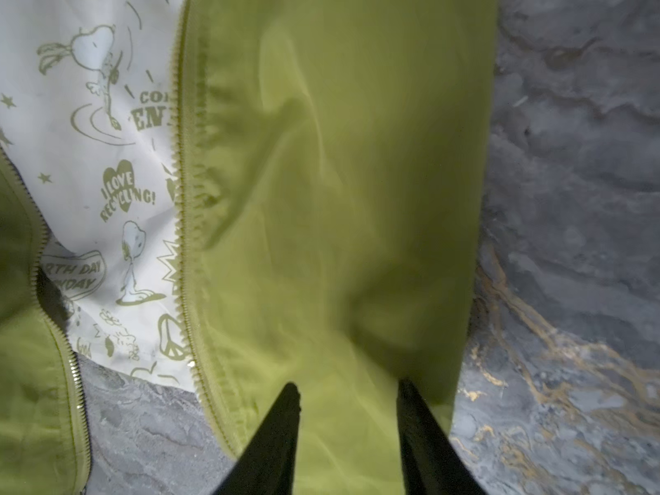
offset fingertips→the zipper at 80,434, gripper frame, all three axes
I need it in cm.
24.2 cm to the left; 17.3 cm down; 9.2 cm forward

